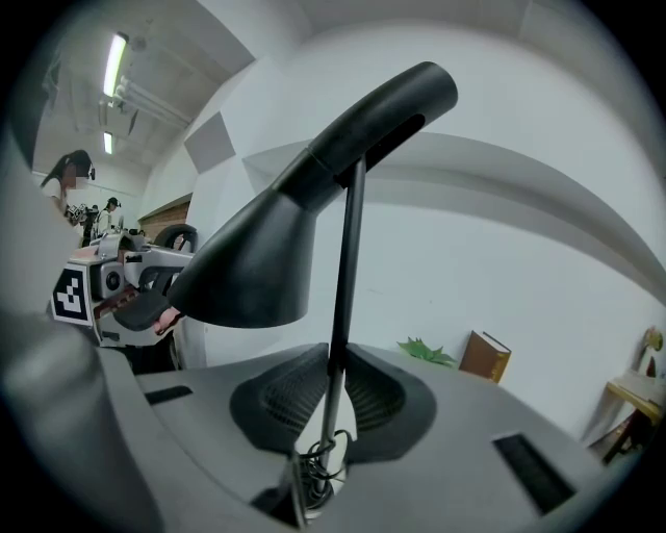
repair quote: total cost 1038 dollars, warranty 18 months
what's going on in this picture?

it's a fisheye view of a white-walled room with a black desk lamp up close, a small green plant and a brown book-like object behind it, and people and equipment off to the left.

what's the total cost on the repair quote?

the total cost is 1038 dollars.

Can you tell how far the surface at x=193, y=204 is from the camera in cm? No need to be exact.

~61 centimetres.

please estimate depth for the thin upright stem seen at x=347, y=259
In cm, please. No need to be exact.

~10 centimetres.

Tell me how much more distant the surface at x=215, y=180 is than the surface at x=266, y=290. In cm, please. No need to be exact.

~45 centimetres.

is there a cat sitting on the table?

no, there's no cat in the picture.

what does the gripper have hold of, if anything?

looks like the black lamp's stem

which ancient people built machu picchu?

the inca built machu picchu.

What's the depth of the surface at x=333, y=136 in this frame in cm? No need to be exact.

~8 centimetres.

